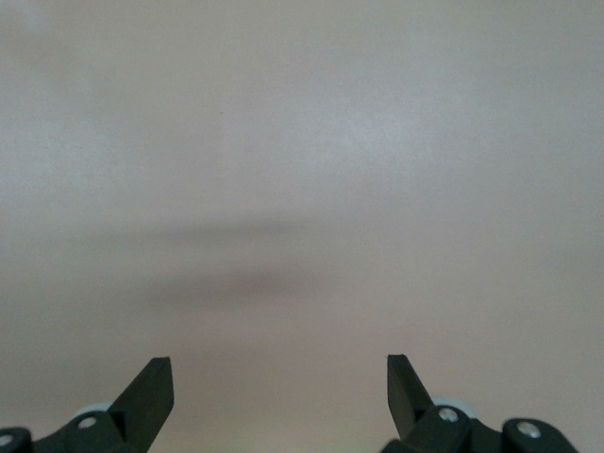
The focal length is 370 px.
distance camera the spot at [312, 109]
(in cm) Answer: Roughly 57.1cm
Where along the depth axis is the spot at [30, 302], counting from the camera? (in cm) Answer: Roughly 63.7cm
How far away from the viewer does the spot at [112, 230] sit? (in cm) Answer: Roughly 61.3cm
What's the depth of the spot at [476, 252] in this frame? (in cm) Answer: Roughly 60.2cm
